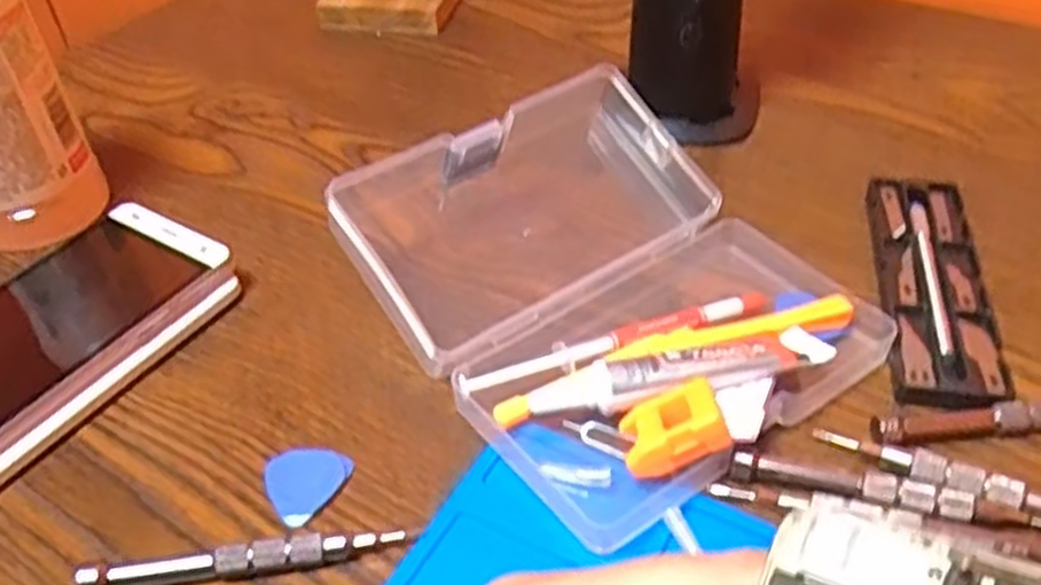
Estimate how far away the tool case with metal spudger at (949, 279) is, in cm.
36.2
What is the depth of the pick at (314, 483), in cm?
31.1
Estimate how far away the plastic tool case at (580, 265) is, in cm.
35.7
